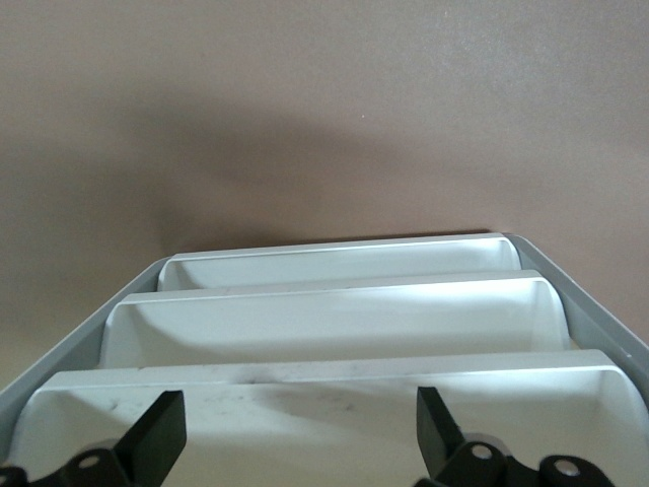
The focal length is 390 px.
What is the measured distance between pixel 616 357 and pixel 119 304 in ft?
0.849

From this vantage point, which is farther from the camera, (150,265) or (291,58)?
(150,265)

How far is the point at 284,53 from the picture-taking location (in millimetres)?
253

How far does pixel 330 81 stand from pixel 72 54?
0.571ft

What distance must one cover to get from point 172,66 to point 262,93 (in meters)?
0.062

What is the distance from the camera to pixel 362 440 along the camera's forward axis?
17.1 centimetres

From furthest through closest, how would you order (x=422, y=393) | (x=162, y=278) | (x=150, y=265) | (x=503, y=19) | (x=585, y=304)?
(x=150, y=265) → (x=162, y=278) → (x=503, y=19) → (x=585, y=304) → (x=422, y=393)

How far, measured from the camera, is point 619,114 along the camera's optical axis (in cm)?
25.6

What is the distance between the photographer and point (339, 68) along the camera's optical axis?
0.255 m

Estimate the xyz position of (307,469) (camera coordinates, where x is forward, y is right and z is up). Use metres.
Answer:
(0.180, -0.009, -0.102)

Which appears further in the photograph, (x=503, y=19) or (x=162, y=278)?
(x=162, y=278)

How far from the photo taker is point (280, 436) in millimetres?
174

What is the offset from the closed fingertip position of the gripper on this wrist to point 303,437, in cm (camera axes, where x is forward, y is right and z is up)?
(0.9, 0.0, -2.2)

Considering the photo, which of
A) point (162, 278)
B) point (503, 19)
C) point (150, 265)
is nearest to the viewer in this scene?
point (503, 19)

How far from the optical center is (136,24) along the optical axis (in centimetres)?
25.2

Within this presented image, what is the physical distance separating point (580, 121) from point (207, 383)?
0.908 ft

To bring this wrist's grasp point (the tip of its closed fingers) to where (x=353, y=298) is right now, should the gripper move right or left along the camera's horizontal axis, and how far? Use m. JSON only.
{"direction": "right", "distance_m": 0.025}

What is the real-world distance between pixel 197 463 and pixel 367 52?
25.2cm

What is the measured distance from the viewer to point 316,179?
28.5cm

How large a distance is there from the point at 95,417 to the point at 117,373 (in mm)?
22

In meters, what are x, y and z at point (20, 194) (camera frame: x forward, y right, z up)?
(0.304, -0.240, 0.042)

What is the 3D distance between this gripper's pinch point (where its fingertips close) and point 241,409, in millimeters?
29

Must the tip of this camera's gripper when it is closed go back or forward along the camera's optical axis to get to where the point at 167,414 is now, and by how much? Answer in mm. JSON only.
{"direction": "back", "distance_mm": 30}

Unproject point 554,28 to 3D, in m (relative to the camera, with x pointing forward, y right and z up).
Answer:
(0.239, 0.139, 0.134)

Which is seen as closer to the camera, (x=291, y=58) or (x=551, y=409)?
(x=551, y=409)

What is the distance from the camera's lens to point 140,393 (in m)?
0.174

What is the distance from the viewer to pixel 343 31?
24.7cm
